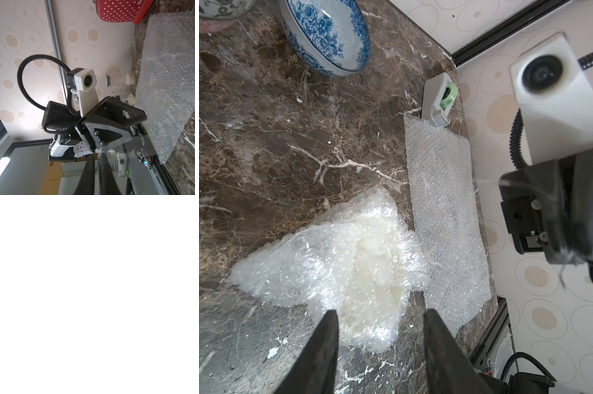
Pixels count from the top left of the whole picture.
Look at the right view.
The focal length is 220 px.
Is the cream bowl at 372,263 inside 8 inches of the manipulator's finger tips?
yes

